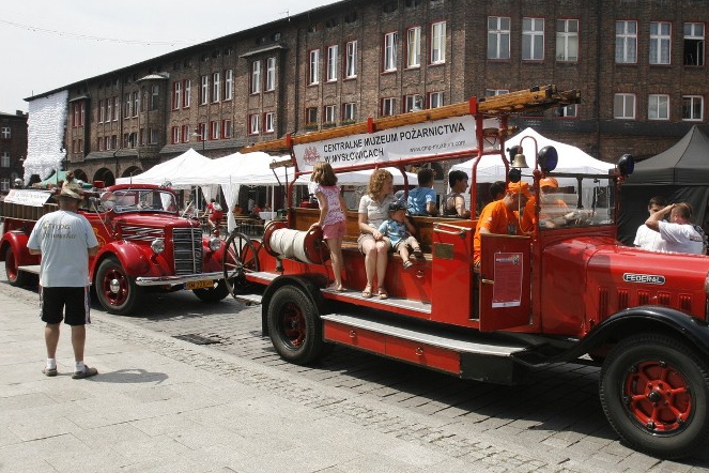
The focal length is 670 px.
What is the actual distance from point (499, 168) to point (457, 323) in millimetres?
5734

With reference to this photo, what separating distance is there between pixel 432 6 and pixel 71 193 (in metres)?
26.4

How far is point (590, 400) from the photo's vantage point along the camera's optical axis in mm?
5997

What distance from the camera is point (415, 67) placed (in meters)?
31.1

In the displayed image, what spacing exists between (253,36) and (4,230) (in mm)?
29064

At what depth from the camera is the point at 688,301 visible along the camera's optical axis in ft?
15.5

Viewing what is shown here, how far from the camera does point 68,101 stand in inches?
2555

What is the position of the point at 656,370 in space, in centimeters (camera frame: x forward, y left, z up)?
(465, -213, -95)

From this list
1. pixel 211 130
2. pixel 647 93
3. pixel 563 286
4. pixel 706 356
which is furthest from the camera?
pixel 211 130

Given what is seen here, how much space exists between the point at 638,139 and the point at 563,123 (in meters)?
3.39

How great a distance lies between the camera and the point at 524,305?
217 inches

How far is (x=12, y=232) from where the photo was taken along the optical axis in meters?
13.6

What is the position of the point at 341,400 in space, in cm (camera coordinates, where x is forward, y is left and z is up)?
(586, 11, -142)

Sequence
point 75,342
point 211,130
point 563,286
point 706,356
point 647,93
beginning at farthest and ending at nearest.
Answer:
point 211,130 → point 647,93 → point 75,342 → point 563,286 → point 706,356

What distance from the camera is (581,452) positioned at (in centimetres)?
477

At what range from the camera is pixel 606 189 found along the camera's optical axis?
6272mm

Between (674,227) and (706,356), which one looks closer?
(706,356)

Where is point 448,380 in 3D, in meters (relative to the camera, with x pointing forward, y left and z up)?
(6.72, -0.94, -1.44)

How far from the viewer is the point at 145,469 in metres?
4.28

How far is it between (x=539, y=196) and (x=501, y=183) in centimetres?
64

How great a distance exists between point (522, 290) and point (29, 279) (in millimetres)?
10637

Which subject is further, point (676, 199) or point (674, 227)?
point (676, 199)

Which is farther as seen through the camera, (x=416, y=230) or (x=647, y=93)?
(x=647, y=93)
